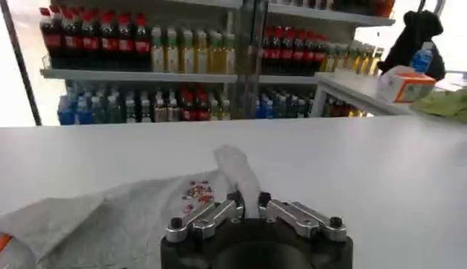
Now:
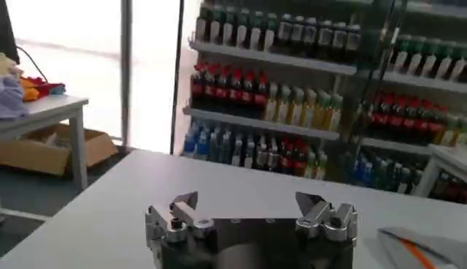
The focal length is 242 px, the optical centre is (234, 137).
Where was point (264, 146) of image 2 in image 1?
[161, 102]
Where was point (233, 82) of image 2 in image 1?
[103, 28]
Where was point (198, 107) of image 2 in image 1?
[64, 66]
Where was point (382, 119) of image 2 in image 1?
[275, 54]
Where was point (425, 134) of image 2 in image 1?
[312, 64]
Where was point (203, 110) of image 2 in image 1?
[71, 69]
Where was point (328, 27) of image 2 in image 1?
out of view
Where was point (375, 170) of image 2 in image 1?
[275, 106]
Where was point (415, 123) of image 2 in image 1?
[303, 55]
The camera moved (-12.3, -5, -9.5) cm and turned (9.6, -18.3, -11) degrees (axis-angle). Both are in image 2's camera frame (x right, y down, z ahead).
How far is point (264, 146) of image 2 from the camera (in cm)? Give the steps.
Match in image 1: (161, 102)
Lens distortion: small
With the camera's turn undone = (161, 102) rotated by (-9.6, 18.3, 11) degrees = (244, 138)
Parallax in x = 244 - 264 = -20 px
Pixels from centre = 244 - 234 = 10 px
Depth = (focal length × move right - pixels from centre × move ahead) / parallax = (242 × (-12.3) - 10 × (-9.5)) / (-20) = (-2976.6 - (-95)) / (-20) = -2881.6 / (-20) = 144.1 cm
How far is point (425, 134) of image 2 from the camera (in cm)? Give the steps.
Match in image 1: (312, 64)
Lens distortion: small
With the camera's turn undone = (312, 64) rotated by (-9.6, 18.3, 11) degrees = (417, 124)
Parallax in y = 124 - 134 = -10 px
Pixels from centre = 124 - 137 = -13 px
Depth = (focal length × move down - pixels from centre × move ahead) / parallax = (242 × (-5) - (-13) × (-9.5)) / (-10) = (-1210 - 123.5) / (-10) = -1333.5 / (-10) = 133.3 cm
